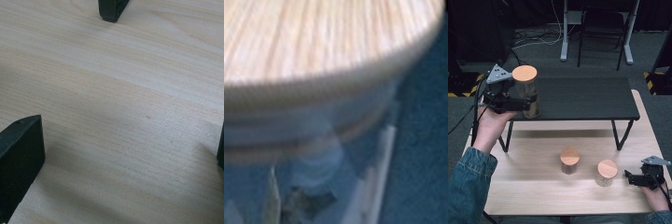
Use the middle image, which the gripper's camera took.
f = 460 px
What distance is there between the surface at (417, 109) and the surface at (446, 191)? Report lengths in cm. 8.1
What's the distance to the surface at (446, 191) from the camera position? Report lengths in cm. 26.8
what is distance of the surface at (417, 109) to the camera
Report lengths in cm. 33.4
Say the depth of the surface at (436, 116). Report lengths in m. 0.329
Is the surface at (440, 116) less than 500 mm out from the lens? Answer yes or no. yes
